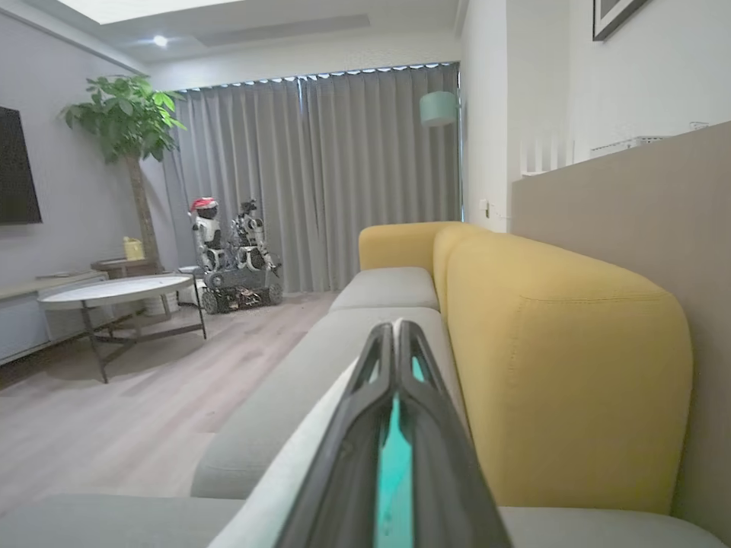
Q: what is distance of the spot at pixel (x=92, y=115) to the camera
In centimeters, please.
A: 303.6
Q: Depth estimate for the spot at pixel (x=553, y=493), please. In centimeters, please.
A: 55.4
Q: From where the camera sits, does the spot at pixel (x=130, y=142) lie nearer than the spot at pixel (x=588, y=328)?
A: No
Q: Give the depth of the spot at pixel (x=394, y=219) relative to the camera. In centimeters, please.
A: 381.7
